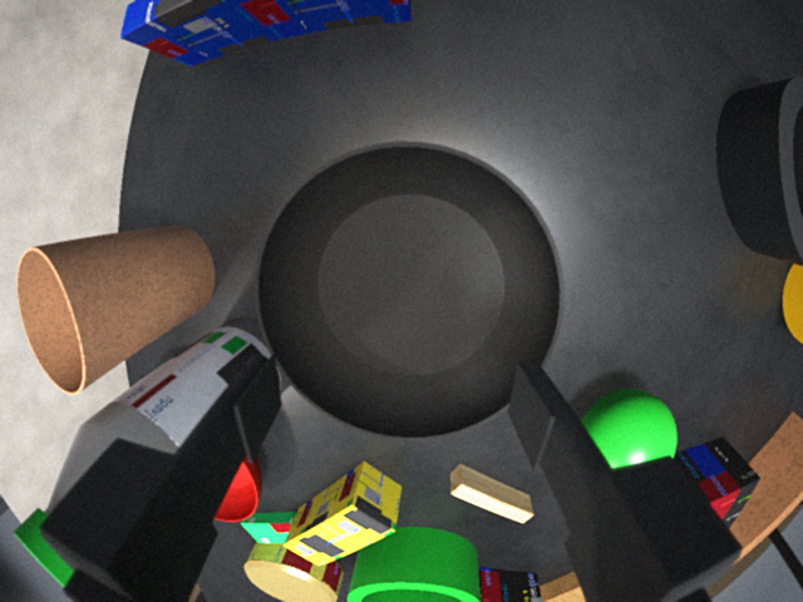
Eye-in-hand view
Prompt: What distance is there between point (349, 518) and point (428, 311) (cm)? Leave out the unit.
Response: 12.1

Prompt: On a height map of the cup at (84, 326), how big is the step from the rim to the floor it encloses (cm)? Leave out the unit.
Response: 8.9

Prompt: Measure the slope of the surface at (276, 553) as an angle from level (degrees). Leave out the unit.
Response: 90

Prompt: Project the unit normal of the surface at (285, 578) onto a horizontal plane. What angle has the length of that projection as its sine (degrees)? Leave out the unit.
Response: 1

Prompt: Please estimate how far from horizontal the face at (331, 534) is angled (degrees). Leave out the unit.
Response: 0

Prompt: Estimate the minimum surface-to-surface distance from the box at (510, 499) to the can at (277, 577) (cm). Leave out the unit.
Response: 14.6

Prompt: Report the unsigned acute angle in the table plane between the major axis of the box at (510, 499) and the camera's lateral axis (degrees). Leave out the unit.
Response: 32

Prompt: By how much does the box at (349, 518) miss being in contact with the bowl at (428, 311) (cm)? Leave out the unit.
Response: 5.2

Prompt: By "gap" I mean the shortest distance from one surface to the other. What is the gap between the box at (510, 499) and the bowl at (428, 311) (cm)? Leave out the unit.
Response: 5.2

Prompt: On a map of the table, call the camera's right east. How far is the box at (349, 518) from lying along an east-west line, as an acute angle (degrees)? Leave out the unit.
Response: 48

